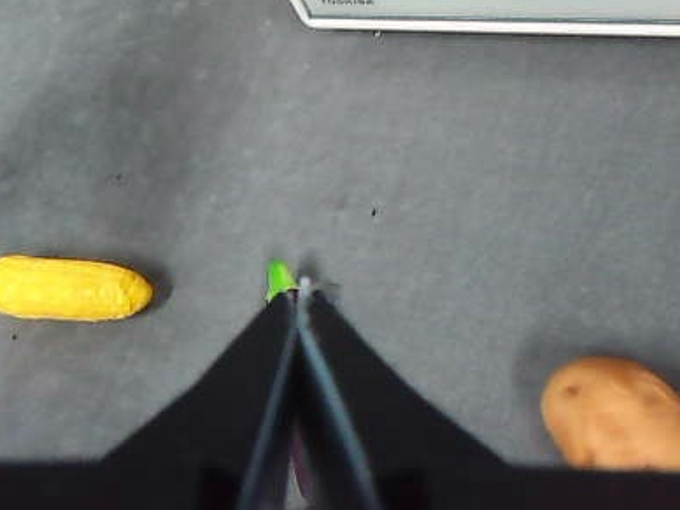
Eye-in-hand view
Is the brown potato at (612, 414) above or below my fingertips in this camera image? below
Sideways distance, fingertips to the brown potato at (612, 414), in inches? right 5.6 inches
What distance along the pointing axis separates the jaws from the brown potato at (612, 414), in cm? approximately 18.1 centimeters
